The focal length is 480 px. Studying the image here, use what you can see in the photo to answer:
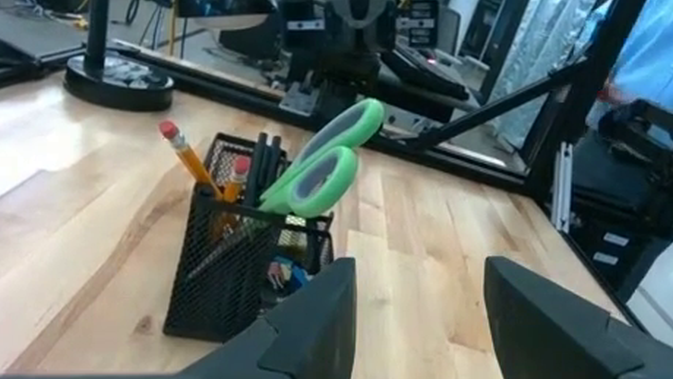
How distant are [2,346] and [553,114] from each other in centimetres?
69.1

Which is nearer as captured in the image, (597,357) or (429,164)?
(597,357)

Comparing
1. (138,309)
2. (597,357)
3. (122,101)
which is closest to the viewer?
(597,357)

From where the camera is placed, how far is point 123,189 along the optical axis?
0.36 meters

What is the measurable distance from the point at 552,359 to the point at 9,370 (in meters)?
0.24

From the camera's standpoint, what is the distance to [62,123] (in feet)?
1.35

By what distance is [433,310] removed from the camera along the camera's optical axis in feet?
1.10

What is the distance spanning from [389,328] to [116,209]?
0.20 meters

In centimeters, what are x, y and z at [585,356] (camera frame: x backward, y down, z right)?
(-6.1, 2.3, 3.4)

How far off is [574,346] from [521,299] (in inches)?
0.70

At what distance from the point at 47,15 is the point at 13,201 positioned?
3358mm

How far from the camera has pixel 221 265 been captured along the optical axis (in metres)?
0.26

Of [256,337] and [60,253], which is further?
[60,253]

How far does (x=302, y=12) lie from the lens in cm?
55.4

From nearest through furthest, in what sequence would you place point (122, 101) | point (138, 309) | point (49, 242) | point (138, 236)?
point (138, 309), point (49, 242), point (138, 236), point (122, 101)

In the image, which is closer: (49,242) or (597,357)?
(597,357)

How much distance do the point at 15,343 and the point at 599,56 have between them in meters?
0.72

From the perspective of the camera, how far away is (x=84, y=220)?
318mm

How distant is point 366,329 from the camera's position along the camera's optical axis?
0.993 ft

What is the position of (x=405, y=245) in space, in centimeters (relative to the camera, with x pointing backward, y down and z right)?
(-39.7, 4.7, 5.9)

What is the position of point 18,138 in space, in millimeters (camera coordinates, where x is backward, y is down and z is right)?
(-375, -38, -238)

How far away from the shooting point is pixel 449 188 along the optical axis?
525 mm

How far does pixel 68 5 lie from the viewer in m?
3.20
